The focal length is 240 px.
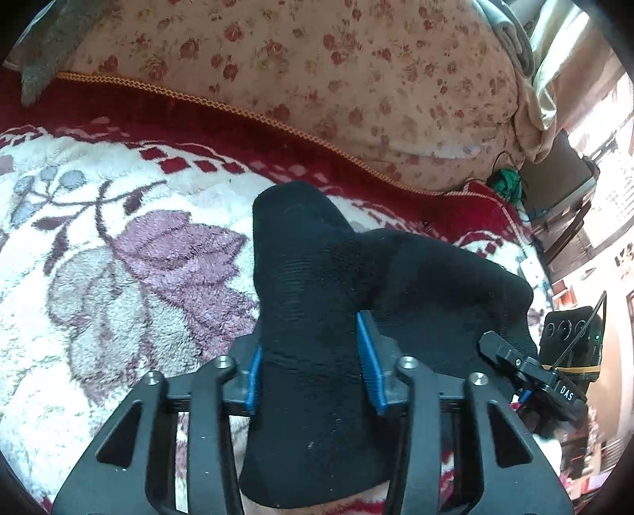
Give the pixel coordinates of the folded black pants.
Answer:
(317, 277)

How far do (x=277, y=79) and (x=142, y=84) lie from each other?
179 millimetres

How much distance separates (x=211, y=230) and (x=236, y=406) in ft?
0.431

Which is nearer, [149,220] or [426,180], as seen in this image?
[149,220]

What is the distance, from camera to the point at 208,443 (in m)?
0.045

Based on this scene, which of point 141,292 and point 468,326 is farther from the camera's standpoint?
point 468,326

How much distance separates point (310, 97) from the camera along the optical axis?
0.284 meters

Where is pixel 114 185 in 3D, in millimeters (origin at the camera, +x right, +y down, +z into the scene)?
(-155, -57, 136)

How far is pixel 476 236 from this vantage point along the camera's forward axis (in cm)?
42.9

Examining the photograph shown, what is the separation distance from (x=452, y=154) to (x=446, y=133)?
0.159ft

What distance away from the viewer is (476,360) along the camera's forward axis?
128mm

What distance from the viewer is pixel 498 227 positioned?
42.4 centimetres

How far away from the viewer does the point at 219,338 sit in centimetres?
12.8

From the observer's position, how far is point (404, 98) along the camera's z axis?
0.339 metres

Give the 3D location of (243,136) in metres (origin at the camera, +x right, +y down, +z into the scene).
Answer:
(-0.088, -0.155, 0.269)

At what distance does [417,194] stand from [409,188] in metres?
0.024

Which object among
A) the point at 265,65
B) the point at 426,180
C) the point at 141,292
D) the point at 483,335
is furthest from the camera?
the point at 426,180

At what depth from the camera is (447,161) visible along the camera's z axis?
1.429 ft

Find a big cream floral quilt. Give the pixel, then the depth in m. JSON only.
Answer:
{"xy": [317, 72], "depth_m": 0.266}
